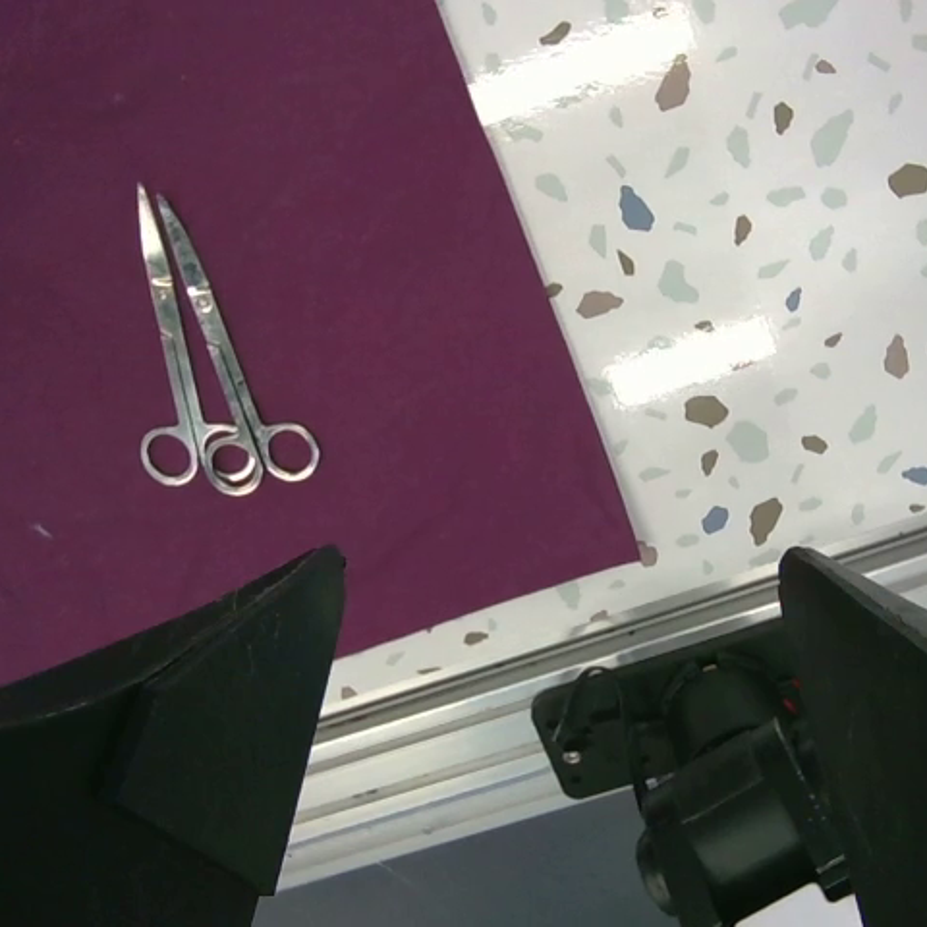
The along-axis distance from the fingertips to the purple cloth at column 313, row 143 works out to twenty-three centimetres.
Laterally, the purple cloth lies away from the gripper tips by eleven centimetres left.
